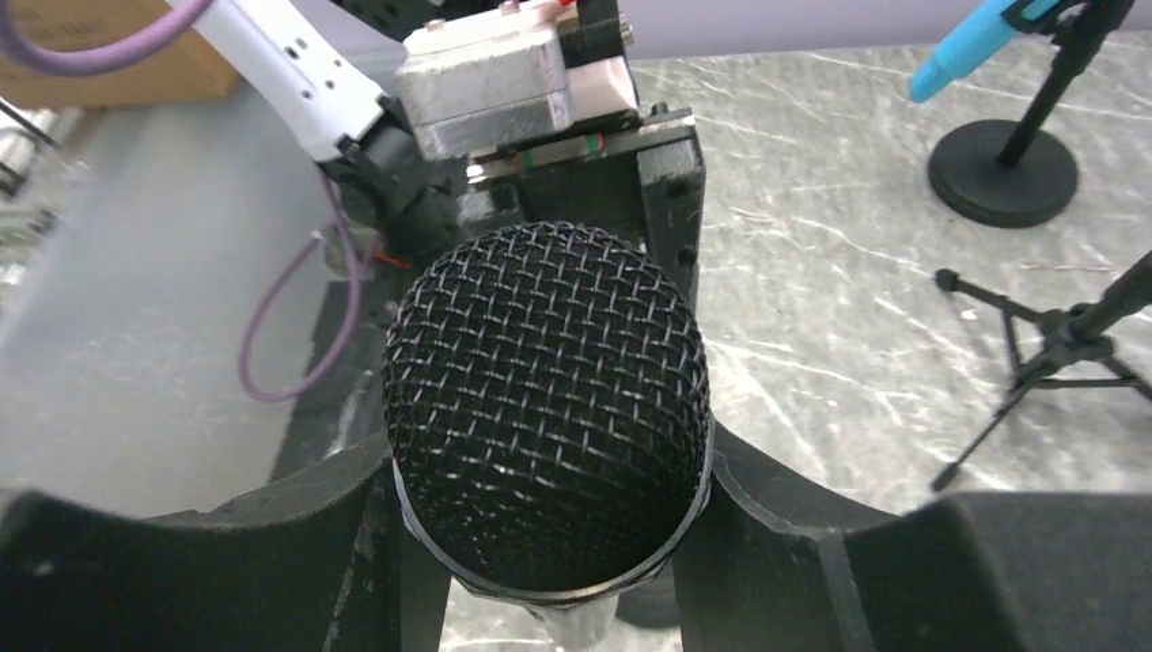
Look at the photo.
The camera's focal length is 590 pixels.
Of the black glitter microphone at (549, 414) and the round-base stand at (1010, 197), the camera is farther from the round-base stand.
The 3D distance between the round-base stand at (1010, 197) and the black glitter microphone at (549, 414) comes to 561 millimetres.
The span of the black glitter microphone at (549, 414) from edge to edge is 55 millimetres.
